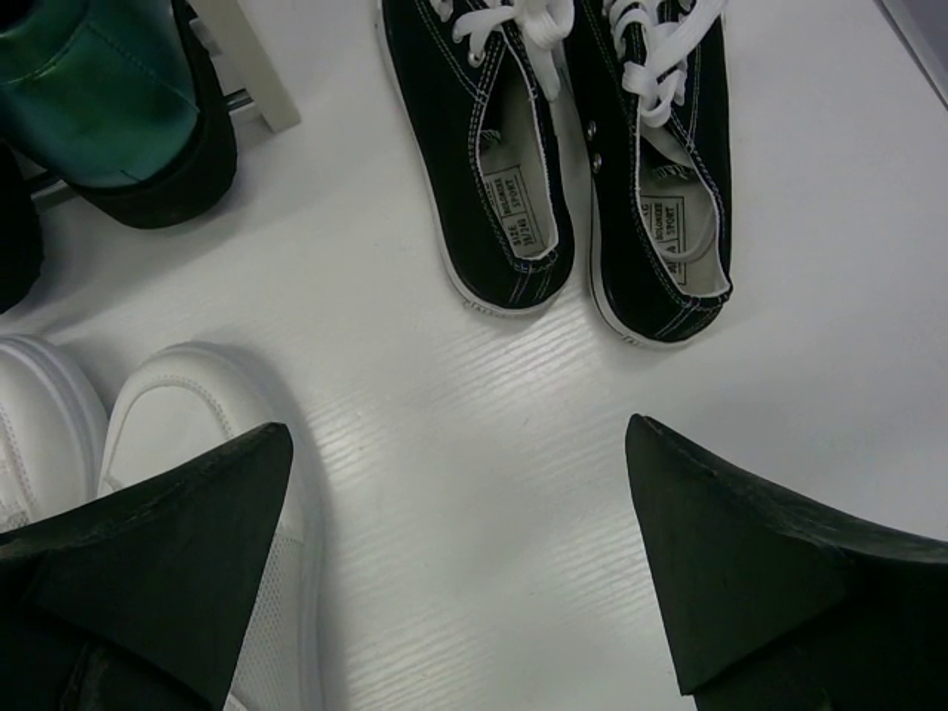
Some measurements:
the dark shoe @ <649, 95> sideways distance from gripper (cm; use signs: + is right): 7
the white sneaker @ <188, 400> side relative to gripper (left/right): left
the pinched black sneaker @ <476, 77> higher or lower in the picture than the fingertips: higher
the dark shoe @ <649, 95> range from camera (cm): 23
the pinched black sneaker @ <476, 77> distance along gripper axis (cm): 17
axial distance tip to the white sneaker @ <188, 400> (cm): 7
